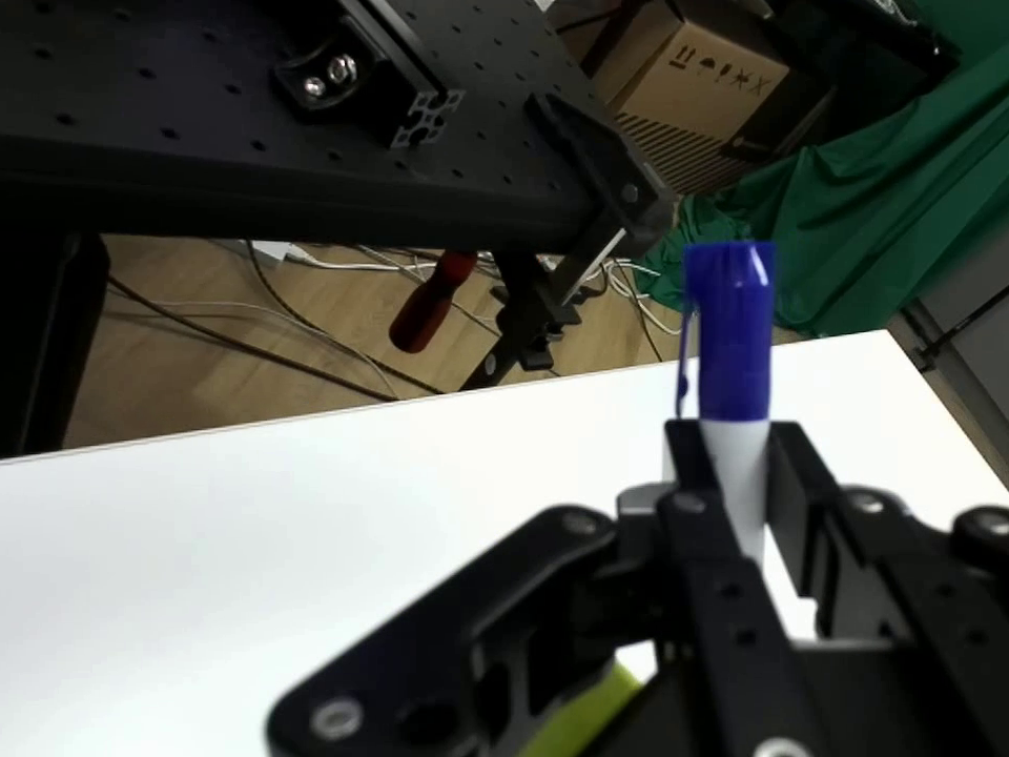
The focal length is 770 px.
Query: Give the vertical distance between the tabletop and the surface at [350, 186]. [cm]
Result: 6 centimeters
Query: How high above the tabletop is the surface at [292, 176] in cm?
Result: 6 centimeters
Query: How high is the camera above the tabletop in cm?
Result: 25 centimeters
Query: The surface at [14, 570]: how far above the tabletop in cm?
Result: 0 centimeters
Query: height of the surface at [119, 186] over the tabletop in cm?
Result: 5 centimeters
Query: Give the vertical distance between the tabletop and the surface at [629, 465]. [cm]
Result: 0 centimeters
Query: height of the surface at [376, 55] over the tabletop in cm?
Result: 9 centimeters
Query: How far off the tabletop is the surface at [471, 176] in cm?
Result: 6 centimeters
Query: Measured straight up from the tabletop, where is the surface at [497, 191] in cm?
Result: 6 centimeters
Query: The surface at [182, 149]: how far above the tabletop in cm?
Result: 6 centimeters
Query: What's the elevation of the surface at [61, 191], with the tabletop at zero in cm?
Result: 4 centimeters
